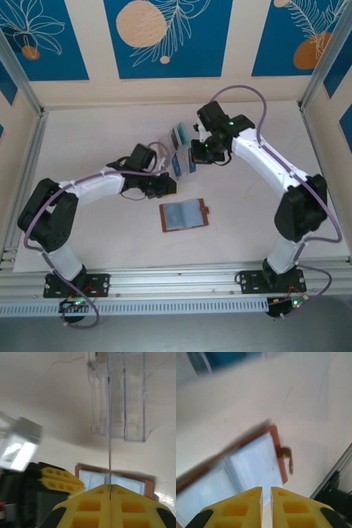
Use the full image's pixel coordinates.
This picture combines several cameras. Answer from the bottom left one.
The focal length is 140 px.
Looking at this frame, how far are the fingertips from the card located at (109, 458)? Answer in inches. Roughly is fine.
7
